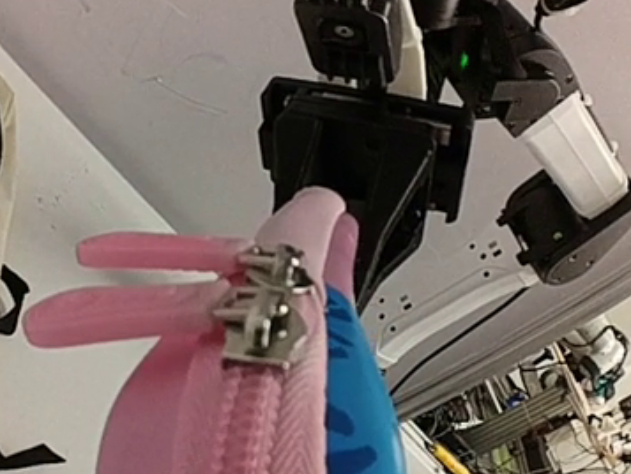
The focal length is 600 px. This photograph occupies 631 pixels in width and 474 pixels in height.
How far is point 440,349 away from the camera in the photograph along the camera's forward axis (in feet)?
2.818

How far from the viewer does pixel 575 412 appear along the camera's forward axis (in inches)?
112.56

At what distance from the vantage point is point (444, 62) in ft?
1.136

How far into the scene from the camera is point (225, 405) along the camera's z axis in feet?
0.227

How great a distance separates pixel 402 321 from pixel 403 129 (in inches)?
14.82

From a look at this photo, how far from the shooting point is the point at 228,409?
0.227 feet

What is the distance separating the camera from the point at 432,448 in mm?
1035

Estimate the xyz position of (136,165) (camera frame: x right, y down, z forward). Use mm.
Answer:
(-230, -93, 752)

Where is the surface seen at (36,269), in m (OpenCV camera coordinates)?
(-0.257, 0.030, 0.514)

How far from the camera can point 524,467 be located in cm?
316.0

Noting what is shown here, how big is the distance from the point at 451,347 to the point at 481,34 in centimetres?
60.7

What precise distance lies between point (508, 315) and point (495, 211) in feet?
0.601

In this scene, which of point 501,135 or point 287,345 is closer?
point 287,345

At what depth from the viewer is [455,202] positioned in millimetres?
296

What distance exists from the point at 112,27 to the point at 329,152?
1.702 feet

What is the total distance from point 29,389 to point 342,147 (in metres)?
0.334

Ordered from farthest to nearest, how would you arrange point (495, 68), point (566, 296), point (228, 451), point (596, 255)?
point (566, 296), point (596, 255), point (495, 68), point (228, 451)

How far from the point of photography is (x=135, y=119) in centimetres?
72.4

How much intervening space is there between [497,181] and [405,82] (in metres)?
0.445

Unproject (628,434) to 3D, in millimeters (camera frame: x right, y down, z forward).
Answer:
(1578, 964, 2632)

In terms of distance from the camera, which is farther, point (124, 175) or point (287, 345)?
point (124, 175)

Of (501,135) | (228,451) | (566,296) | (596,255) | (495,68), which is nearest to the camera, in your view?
(228,451)

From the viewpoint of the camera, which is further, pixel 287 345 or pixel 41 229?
pixel 41 229
